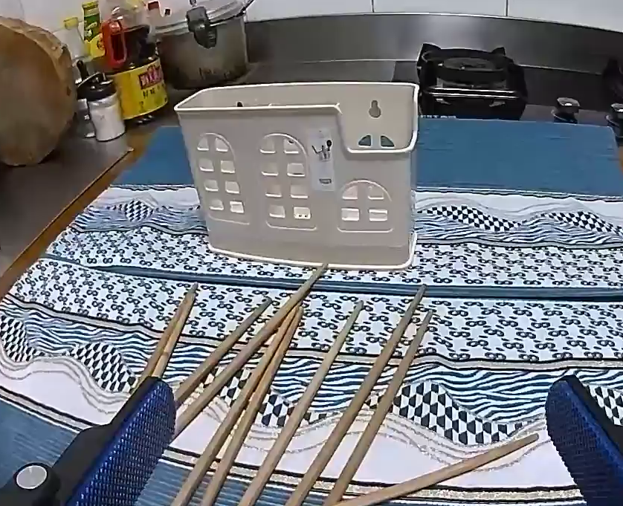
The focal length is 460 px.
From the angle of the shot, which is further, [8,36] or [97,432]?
[8,36]

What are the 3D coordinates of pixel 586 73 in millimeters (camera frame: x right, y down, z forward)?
(660, -445, 909)

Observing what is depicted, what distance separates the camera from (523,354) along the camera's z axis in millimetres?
295

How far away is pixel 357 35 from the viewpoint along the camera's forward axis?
102.7 cm

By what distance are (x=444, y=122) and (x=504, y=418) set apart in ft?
1.414

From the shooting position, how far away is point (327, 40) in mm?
1051

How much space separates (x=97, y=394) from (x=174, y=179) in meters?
0.334

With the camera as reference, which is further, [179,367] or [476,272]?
[476,272]

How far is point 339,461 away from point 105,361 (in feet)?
0.675

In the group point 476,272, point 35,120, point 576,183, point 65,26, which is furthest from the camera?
point 65,26

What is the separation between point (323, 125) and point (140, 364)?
0.227m

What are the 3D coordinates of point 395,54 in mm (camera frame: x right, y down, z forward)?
(199, -487, 1034)

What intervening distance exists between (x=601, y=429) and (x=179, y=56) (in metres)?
1.041

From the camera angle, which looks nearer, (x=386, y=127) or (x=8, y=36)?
(x=386, y=127)

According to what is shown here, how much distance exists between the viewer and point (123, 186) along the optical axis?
582 mm

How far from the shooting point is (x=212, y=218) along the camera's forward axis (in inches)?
16.26

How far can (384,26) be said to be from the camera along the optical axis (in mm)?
1000

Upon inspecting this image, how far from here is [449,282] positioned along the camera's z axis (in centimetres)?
35.6

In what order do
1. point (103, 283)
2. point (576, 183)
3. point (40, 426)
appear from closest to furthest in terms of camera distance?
point (40, 426)
point (103, 283)
point (576, 183)

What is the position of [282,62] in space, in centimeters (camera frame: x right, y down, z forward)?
(-8.3, -48.8, 110.8)

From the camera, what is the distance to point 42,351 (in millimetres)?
348

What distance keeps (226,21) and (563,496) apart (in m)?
1.017

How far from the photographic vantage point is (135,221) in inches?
19.73
